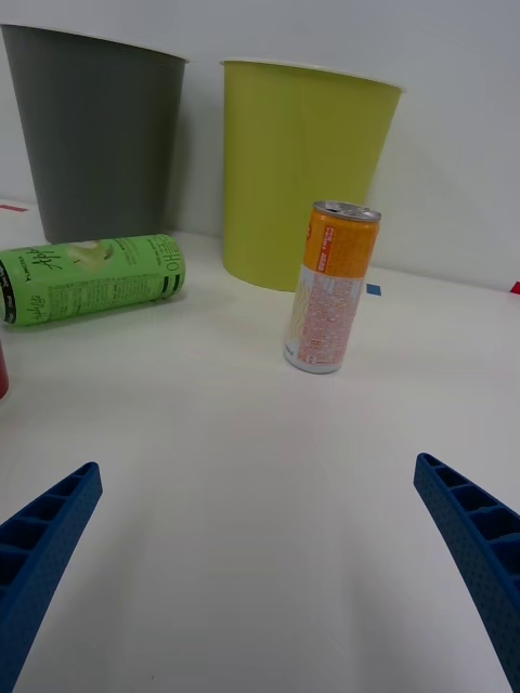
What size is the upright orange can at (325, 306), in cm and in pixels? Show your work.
Actual size ≈ 13.9 cm
Edges: (311, 373), (349, 203)
Apparent size = √((349 − 311)² + (373 − 203)²) = 174 px
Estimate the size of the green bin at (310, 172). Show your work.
Actual size ≈ 22.7 cm
Edges: (281, 290), (313, 69)
Apparent size = √((313 − 281)² + (290 − 69)²) = 223 px
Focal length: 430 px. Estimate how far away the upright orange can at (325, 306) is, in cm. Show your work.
Depth = focal length × actual size ÷ apparent size = 430 × 13.9 ÷ 174 = 34.4 cm
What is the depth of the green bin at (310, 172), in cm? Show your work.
Depth = focal length × actual size ÷ apparent size = 430 × 22.7 ÷ 223 = 43.8 cm
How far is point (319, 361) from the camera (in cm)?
35.5
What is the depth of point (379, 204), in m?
0.616
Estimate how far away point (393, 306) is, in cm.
52.5
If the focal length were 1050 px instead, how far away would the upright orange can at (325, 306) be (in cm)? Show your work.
Depth = focal length × actual size ÷ apparent size = 1050 × 13.9 ÷ 174 = 83.9 cm
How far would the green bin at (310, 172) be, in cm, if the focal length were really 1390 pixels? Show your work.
Depth = focal length × actual size ÷ apparent size = 1390 × 22.7 ÷ 223 = 141.5 cm
